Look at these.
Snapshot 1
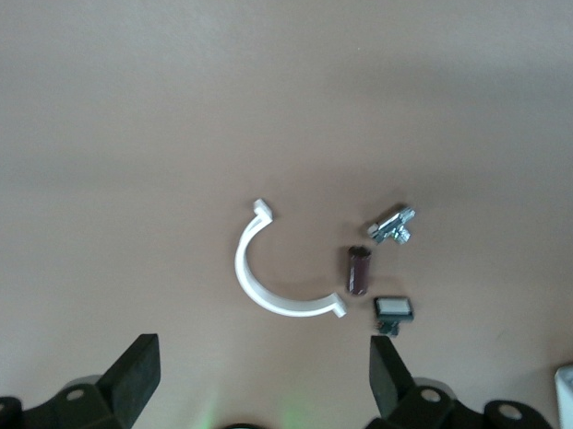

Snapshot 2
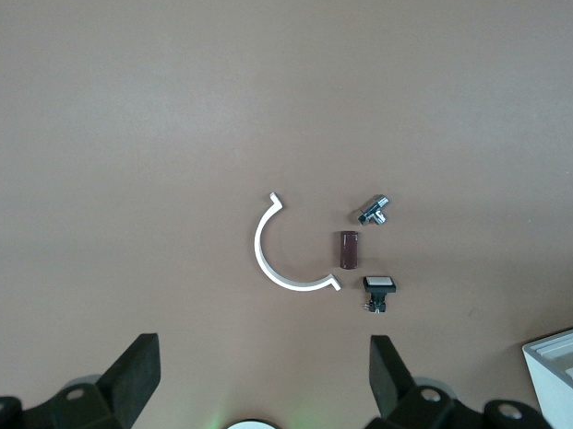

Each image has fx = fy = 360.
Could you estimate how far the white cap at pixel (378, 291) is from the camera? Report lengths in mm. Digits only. 598
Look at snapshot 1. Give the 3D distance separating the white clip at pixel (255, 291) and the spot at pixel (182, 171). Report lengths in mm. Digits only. 185
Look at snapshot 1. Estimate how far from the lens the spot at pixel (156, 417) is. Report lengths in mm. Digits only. 636
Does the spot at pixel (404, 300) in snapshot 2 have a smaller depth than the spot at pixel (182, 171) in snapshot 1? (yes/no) no
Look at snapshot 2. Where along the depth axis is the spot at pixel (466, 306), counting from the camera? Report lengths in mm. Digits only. 629
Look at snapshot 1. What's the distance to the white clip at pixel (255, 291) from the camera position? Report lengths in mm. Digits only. 485
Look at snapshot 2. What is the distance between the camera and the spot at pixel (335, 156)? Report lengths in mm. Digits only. 592
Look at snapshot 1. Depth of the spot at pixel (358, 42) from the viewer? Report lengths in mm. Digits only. 369
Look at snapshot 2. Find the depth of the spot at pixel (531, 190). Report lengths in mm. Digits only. 592
